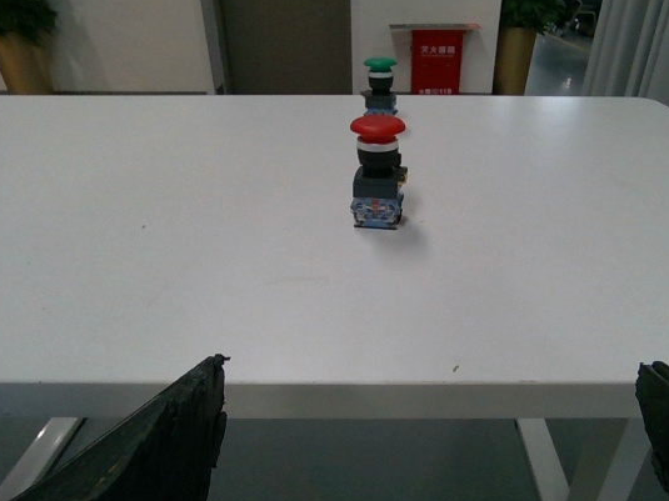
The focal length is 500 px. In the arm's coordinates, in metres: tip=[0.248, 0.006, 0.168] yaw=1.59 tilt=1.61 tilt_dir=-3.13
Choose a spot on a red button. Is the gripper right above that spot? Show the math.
Red button: pixel (379, 175)
Going straight down, the gripper lands: below the picture
Error right in the picture ≈ -0.013 m
Error up in the picture ≈ 0.254 m
Picture right, in the arm's axes = (cos(yaw), sin(yaw)) = (cos(1.59), sin(1.59)) = (-0.019, 1.000)
Picture up, in the arm's axes = (-sin(yaw), cos(yaw)) = (-1.000, -0.019)
Move = error right · picture right + error up · picture up = -0.013 · (-0.019, 1.000) + 0.254 · (-1.000, -0.019) = (-0.254, -0.018) m
Target = tip + move = (0.248, 0.006) + (-0.254, -0.018) = (-0.006, -0.012) m
Distance to move = √((-0.254)² + (-0.018)²) = 0.255 m
Lined up (within 0.02 m)? 0.255 ≥ 0.02, so no
